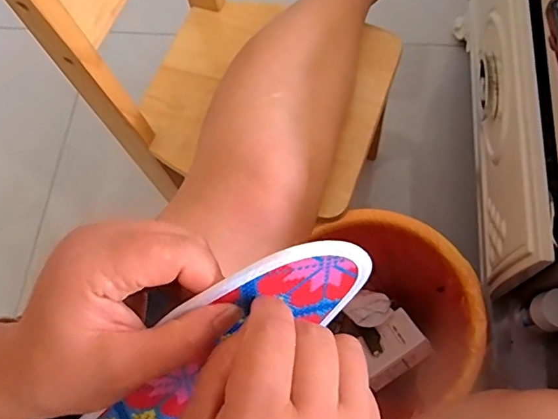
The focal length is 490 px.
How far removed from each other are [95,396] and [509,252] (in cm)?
48.8

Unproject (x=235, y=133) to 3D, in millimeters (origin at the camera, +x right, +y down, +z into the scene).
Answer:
(-40, -72, 472)

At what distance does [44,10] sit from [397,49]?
410 mm

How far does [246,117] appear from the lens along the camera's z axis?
0.480 meters

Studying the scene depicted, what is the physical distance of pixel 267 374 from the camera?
18.0cm

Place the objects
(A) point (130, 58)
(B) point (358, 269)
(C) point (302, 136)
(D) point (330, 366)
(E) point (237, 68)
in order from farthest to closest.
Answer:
(A) point (130, 58) → (E) point (237, 68) → (C) point (302, 136) → (B) point (358, 269) → (D) point (330, 366)

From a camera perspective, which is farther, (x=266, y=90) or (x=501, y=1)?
(x=501, y=1)

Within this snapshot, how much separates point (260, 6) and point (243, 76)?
8.89 inches

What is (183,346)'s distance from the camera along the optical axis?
0.217m

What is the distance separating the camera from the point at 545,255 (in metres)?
0.480

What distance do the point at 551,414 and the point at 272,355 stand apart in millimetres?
207

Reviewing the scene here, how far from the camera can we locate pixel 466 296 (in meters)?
0.525

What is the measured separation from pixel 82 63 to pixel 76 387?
35.3 centimetres

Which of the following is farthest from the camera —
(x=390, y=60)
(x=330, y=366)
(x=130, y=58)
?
(x=130, y=58)

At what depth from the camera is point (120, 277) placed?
213 millimetres

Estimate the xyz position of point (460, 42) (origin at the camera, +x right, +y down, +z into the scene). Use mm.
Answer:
(372, -341, 973)

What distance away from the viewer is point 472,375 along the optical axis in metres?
0.481

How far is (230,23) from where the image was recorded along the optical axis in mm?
689

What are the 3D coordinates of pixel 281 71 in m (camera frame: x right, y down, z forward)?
(0.004, -0.143, 0.511)

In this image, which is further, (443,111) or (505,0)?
(443,111)

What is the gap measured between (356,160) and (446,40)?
0.561 meters

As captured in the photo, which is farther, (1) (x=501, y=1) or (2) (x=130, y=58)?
(2) (x=130, y=58)

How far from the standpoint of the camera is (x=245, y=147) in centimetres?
46.1
